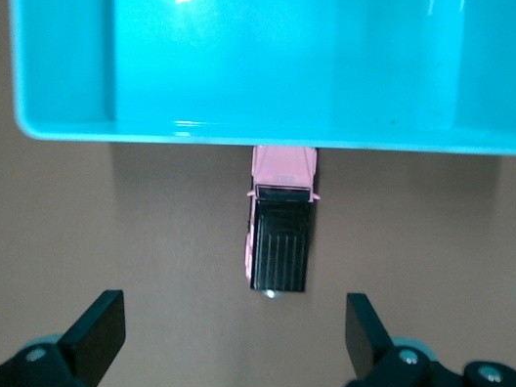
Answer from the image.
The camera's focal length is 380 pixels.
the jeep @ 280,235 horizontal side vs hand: Right
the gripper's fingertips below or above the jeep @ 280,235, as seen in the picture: Below
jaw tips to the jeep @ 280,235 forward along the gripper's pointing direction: 5.8 inches
